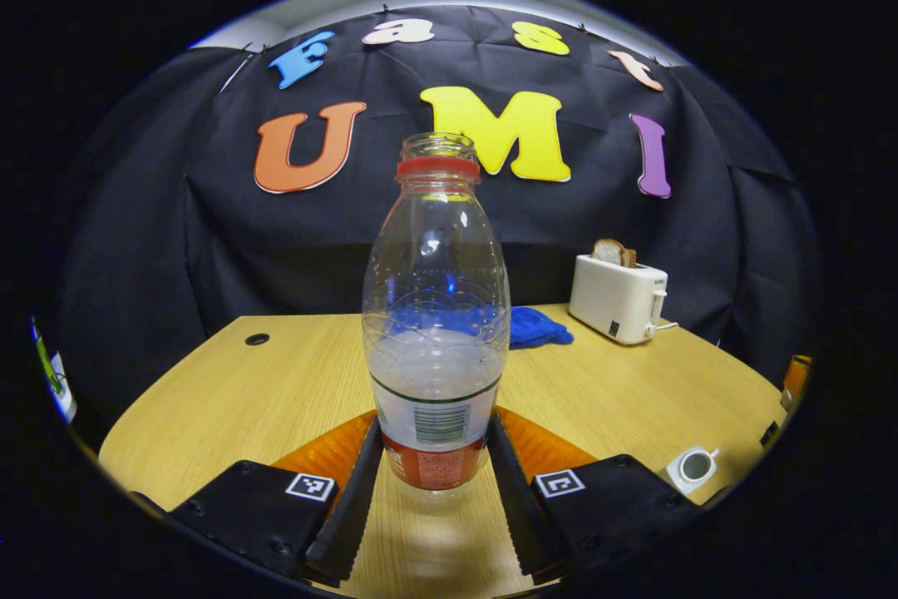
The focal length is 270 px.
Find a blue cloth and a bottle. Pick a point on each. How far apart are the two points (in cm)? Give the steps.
Blue cloth: pixel (536, 331), depth: about 41.3 cm
Bottle: pixel (436, 284), depth: about 8.6 cm
Difference across the image: about 17.3 cm
Depth difference = 41.3 - 8.6 = 32.7 cm
Straight-line distance = sqrt(difference across the image^2 + depth difference^2) = sqrt(17.3^2 + 32.7^2) = 37.0 cm
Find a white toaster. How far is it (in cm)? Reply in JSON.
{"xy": [618, 292], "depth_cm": 37.9}
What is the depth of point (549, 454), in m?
0.089
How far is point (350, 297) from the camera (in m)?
0.591
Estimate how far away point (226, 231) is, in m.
0.498
